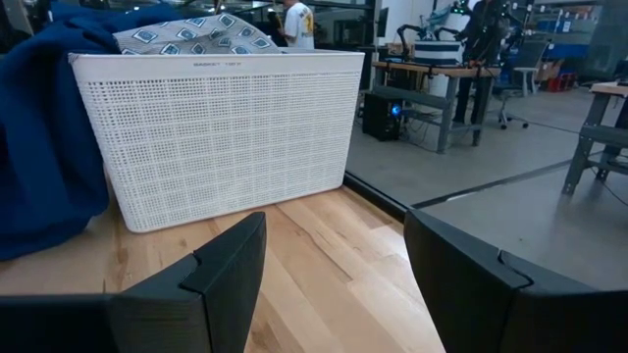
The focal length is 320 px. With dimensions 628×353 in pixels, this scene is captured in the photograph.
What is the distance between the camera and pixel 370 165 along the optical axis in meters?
2.971

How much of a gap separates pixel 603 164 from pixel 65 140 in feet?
10.415

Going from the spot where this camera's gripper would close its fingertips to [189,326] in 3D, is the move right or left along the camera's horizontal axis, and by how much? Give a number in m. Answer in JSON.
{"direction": "left", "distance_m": 0.031}

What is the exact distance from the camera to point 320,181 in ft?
1.693

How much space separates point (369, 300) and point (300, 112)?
254 mm

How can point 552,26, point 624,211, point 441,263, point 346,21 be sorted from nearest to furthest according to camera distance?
point 441,263 → point 624,211 → point 346,21 → point 552,26

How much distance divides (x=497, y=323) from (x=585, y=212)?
2877 millimetres

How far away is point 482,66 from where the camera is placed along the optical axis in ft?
10.262

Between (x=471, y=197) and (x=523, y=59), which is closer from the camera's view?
(x=471, y=197)

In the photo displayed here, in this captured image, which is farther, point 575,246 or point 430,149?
point 430,149

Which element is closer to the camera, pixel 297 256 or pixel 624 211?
pixel 297 256

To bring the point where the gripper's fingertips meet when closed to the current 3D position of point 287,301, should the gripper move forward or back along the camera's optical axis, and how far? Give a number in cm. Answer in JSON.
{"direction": "forward", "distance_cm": 20.7}

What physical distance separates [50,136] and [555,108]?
20.686 ft

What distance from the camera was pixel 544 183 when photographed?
8.727 ft

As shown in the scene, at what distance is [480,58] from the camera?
319.1 centimetres

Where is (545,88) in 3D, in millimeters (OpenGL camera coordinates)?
(4125, 1558, -5588)

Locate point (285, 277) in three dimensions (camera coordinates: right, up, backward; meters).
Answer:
(-0.030, -0.110, -0.348)

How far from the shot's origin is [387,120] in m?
3.509

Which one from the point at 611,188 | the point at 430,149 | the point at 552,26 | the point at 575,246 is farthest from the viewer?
the point at 552,26

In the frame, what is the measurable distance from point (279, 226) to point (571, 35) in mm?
6820

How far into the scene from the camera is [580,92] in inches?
225.60

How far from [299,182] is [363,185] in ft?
0.356

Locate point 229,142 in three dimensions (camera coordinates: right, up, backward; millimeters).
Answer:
(-108, 44, -410)

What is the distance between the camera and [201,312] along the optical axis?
0.057m

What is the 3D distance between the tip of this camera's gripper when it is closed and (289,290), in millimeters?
244

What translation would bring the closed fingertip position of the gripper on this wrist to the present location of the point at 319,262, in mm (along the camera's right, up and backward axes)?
(-3, -82, -263)

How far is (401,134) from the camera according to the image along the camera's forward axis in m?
3.730
